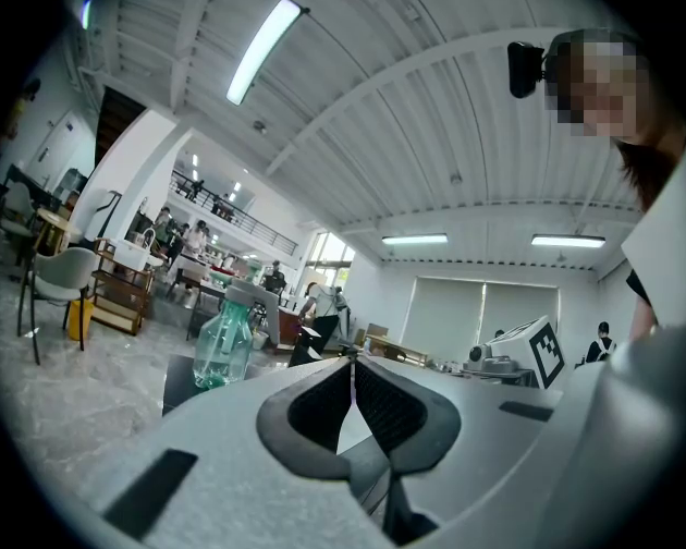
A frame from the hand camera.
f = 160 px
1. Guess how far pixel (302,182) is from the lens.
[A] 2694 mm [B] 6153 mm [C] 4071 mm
[A] 2694 mm
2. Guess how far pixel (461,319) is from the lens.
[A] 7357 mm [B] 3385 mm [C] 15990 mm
[B] 3385 mm
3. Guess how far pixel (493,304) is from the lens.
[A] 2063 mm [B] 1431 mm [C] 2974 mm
[C] 2974 mm
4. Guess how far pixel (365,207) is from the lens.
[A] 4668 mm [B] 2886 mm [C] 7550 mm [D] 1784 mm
[B] 2886 mm
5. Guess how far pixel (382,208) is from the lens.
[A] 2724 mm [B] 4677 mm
[A] 2724 mm
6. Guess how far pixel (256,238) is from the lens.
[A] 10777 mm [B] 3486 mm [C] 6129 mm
[C] 6129 mm
